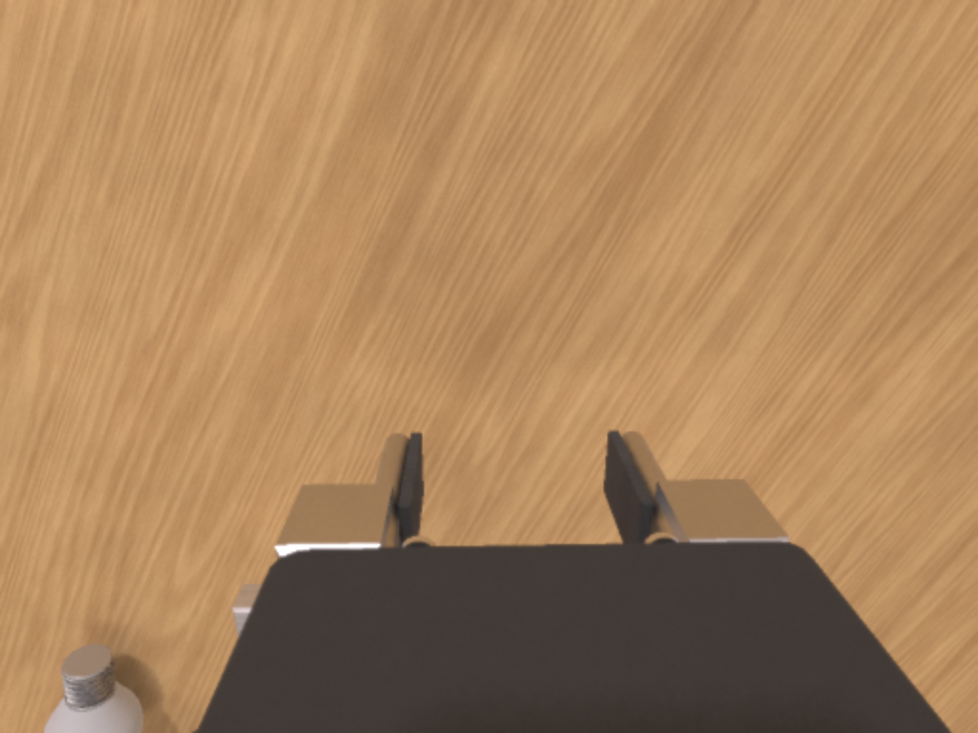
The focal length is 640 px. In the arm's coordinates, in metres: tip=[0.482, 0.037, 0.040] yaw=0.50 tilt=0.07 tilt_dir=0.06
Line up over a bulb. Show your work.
Bulb: at (94, 697)
Going straight down, the gripper lands at: (489, 367)
Offset right in the image ≈ -0.124 m
Offset up in the image ≈ -0.098 m
Image right, in the arm's axes = (cos(yaw), sin(yaw)) = (cos(0.50), sin(0.50)) = (0.878, 0.479)
Image up, in the arm's axes = (-sin(yaw), cos(yaw)) = (-0.479, 0.878)
Move = offset right * image right + offset up * image up = -0.124 * (0.878, 0.479) + (-0.098) * (-0.479, 0.878) = (-0.062, -0.145) m
New position = tip + move = (0.482, 0.037) + (-0.062, -0.145) = (0.420, -0.108) m
Distance to move = sqrt((-0.062)^2 + (-0.145)^2) = 0.158 m
Lined up before moving (within 0.02 m)? 0.158 >= 0.02, so no
